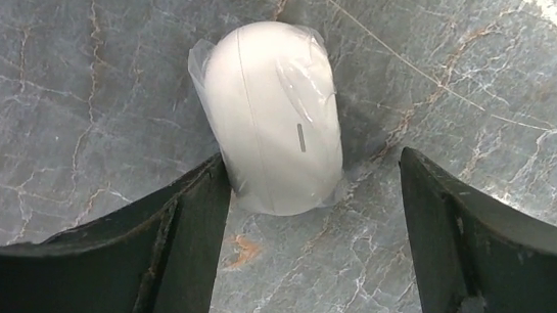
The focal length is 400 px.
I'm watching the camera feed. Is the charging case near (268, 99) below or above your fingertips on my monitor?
Above
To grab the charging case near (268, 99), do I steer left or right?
Left
